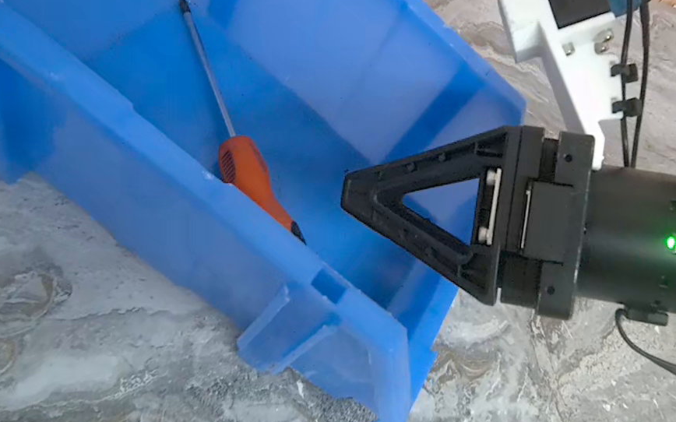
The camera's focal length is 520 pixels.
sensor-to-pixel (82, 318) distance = 27.1cm
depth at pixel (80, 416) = 25.7cm
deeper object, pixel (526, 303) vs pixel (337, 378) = Pixel (337, 378)
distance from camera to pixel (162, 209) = 22.8cm
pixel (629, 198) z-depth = 18.6cm
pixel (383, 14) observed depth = 27.2cm
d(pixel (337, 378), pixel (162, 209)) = 11.0cm
